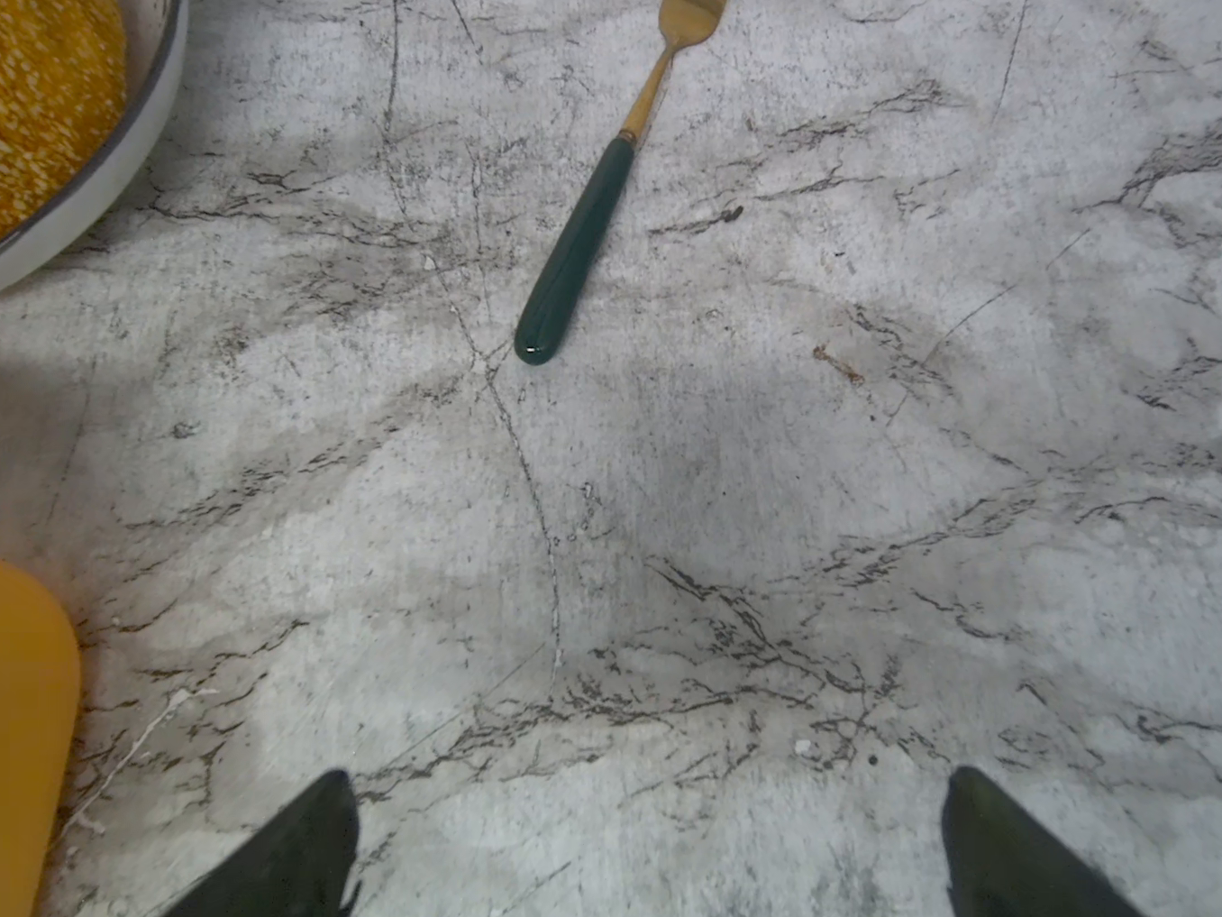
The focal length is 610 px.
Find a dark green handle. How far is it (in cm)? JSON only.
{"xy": [556, 291], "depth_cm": 20.2}
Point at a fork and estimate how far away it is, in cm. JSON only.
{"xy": [700, 10], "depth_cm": 24.4}
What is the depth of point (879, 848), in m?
0.17
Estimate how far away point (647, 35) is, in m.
0.24
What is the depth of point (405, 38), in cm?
24.4
